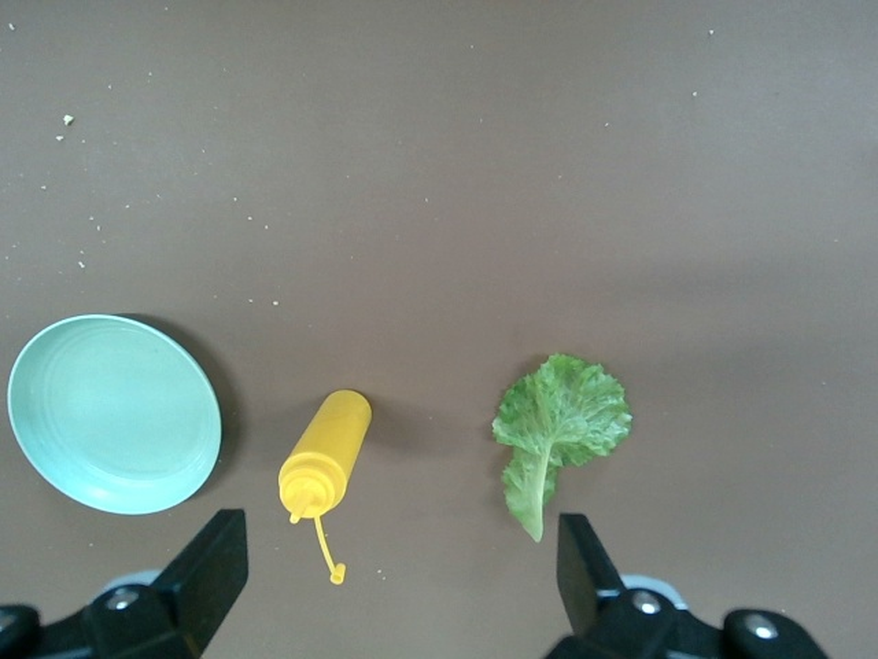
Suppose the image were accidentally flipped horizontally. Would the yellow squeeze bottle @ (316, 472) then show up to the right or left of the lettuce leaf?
right

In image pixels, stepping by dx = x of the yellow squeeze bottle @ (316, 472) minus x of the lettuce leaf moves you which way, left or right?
left

